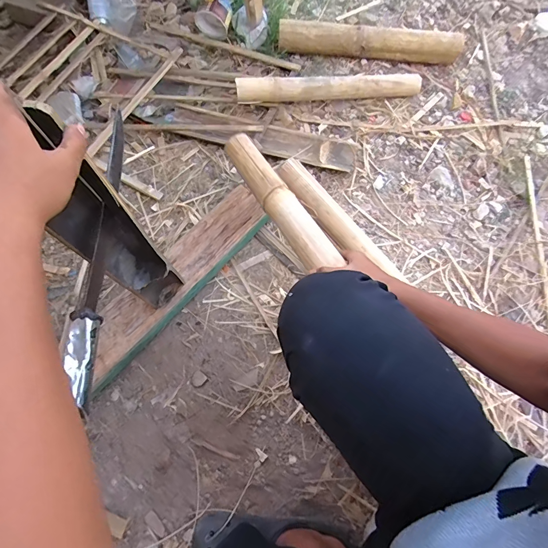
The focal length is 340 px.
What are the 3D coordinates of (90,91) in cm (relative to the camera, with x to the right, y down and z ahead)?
(-54.2, -53.9, 100.7)

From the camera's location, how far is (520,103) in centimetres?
97.7

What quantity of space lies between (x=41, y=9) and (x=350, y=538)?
5.202ft

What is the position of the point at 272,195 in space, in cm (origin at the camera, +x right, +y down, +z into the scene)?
(-0.4, -14.9, 64.8)

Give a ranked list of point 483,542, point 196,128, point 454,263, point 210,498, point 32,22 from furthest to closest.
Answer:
point 32,22 → point 196,128 → point 454,263 → point 210,498 → point 483,542

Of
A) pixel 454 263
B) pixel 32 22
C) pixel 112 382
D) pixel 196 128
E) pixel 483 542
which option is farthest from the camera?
pixel 32 22

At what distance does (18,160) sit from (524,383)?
549 mm

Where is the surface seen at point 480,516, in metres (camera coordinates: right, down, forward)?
(0.198, 0.233, 0.327)

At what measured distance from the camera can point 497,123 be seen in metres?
0.957

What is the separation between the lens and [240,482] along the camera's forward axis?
67.3cm

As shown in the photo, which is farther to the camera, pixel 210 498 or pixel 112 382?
pixel 112 382

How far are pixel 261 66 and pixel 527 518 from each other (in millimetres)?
1134

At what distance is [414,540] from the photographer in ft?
1.121

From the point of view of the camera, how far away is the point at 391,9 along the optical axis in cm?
108.6

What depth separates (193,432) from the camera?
705 millimetres

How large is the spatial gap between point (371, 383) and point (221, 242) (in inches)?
22.50

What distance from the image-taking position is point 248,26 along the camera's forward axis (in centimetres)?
101.3

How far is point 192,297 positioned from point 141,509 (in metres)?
0.427

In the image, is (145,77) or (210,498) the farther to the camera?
(145,77)

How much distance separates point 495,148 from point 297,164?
545 millimetres

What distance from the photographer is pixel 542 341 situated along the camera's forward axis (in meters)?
0.404

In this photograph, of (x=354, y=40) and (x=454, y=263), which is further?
(x=354, y=40)

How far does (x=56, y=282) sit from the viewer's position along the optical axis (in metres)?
0.796
